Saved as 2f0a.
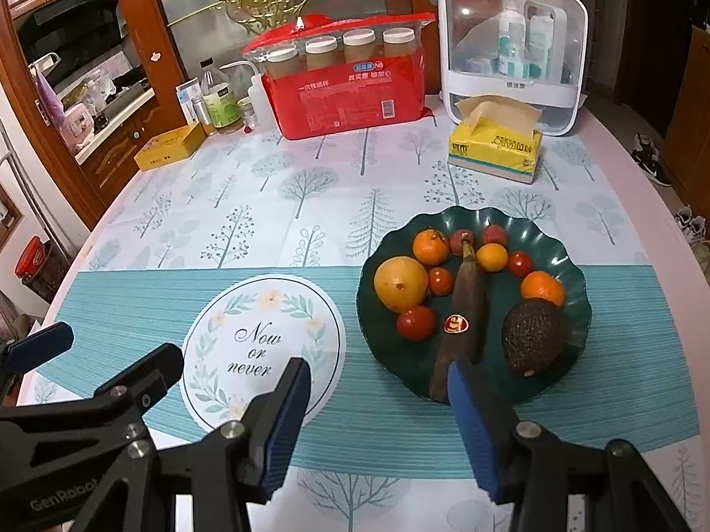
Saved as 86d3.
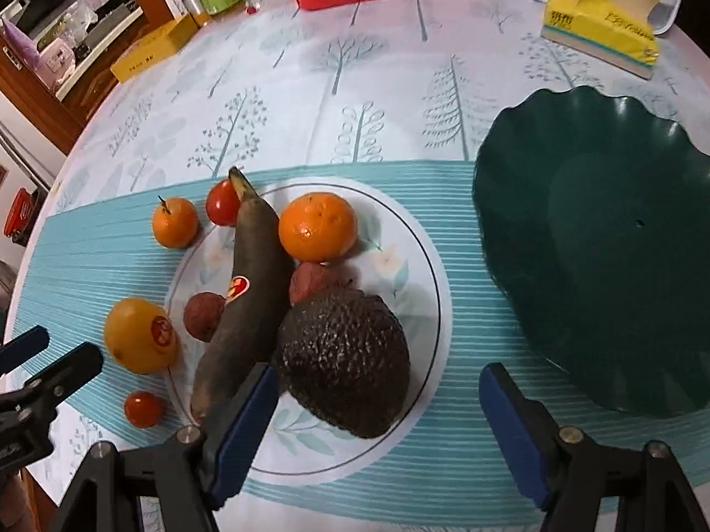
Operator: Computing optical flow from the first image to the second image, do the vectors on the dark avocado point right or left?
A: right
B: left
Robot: B
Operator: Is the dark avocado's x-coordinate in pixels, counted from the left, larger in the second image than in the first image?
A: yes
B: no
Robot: B
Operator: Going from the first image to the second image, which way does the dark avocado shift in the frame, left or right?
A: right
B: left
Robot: B
